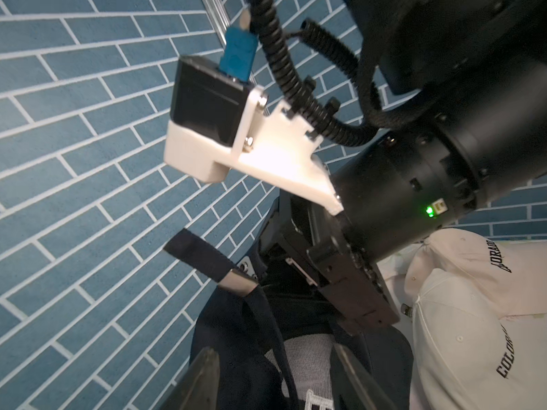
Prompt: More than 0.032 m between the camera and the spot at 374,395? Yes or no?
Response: yes

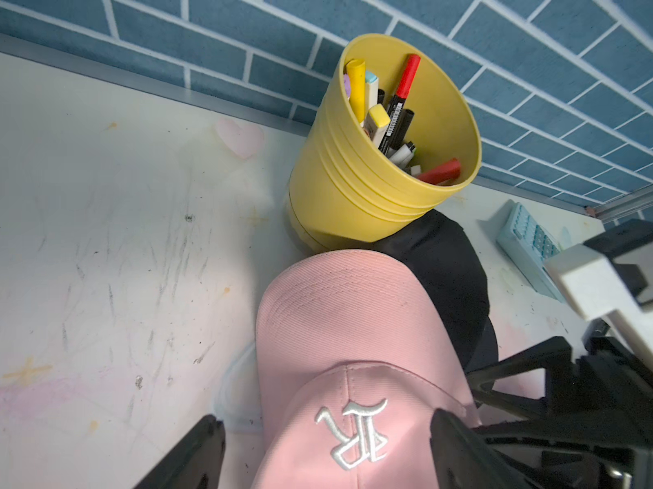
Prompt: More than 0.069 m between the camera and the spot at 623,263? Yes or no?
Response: yes

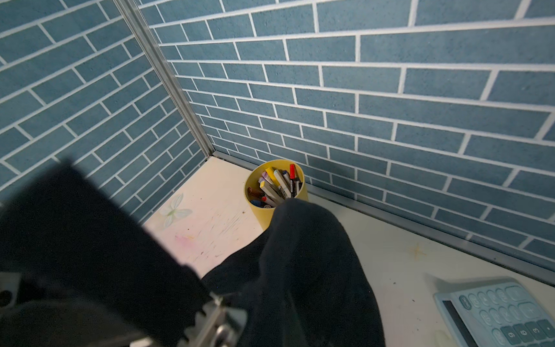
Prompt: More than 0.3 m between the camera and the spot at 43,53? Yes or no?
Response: yes

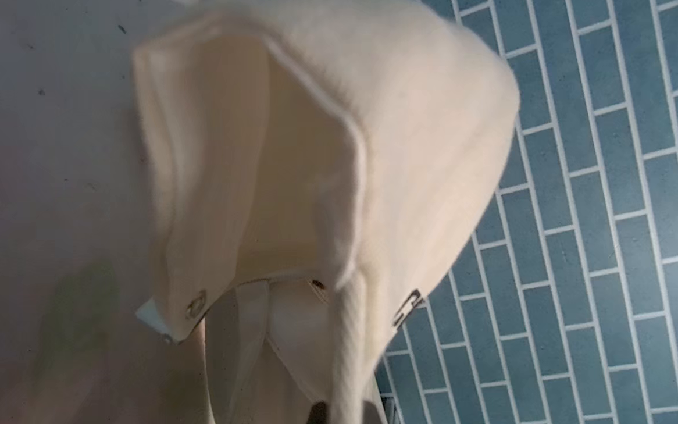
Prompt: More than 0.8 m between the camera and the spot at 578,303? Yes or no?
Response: no

